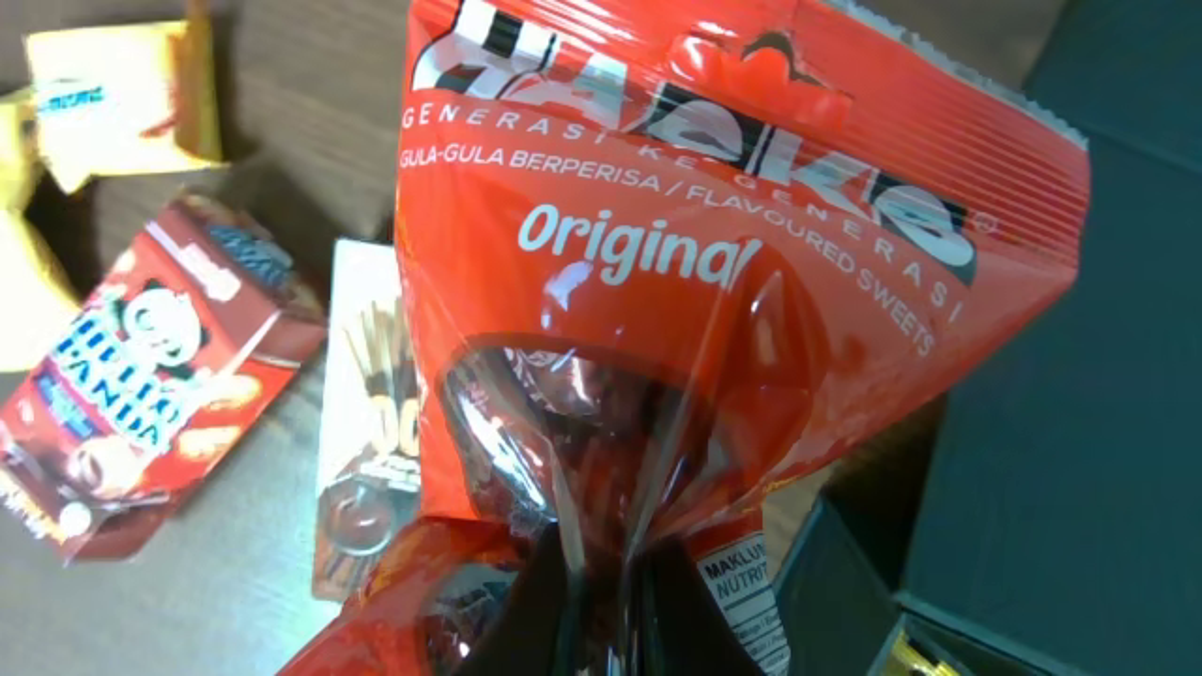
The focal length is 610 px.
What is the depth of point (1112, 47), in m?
0.215
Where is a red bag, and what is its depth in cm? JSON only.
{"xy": [740, 215], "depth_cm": 8.0}
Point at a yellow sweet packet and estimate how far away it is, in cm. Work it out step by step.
Pixel: (123, 76)
Edges: (38, 114), (210, 82)
Apparent span = √((210 − 38)² + (114 − 82)²) = 175 px
Real span ≈ 6.5 cm
Depth = focal length × real span ÷ apparent span = 610 × 6.5 ÷ 175 = 22.7 cm
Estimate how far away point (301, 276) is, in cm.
24.5
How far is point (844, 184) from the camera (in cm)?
8.3
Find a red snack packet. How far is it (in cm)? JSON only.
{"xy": [190, 340], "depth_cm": 22.1}
